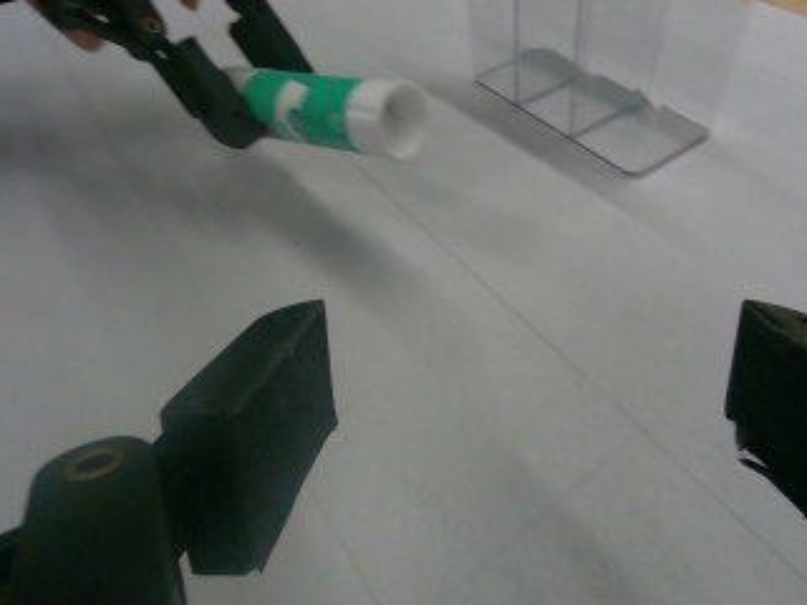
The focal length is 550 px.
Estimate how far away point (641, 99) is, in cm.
22.3
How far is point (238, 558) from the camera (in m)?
0.07
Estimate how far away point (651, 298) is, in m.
0.21
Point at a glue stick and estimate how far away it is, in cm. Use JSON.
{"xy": [349, 114], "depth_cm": 17.5}
